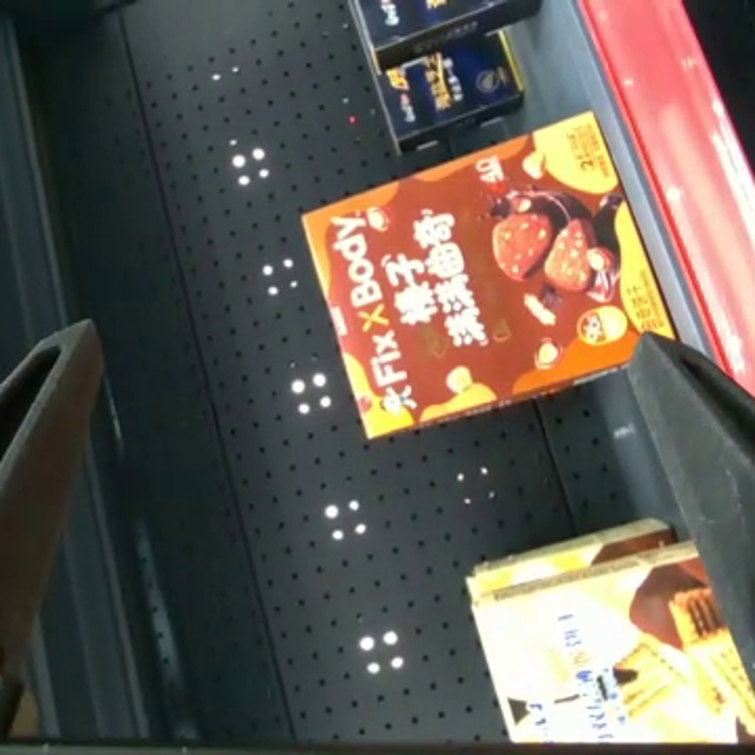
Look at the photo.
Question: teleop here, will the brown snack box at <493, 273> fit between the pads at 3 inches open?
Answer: No.

